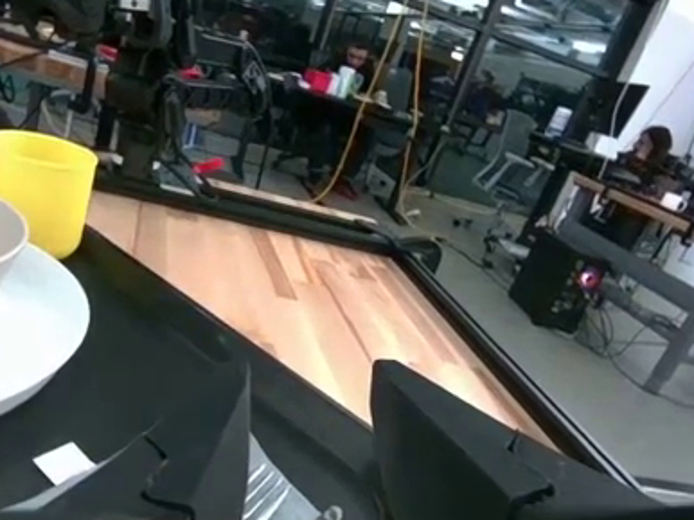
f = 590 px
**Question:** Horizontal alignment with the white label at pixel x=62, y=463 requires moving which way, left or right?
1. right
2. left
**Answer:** 2. left

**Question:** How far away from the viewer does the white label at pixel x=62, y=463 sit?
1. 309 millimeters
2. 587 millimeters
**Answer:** 1. 309 millimeters

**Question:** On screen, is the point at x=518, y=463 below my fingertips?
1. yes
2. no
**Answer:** 1. yes

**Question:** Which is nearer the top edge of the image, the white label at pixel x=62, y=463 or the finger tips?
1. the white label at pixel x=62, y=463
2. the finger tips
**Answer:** 2. the finger tips

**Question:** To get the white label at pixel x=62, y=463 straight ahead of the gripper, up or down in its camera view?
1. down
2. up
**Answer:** 1. down

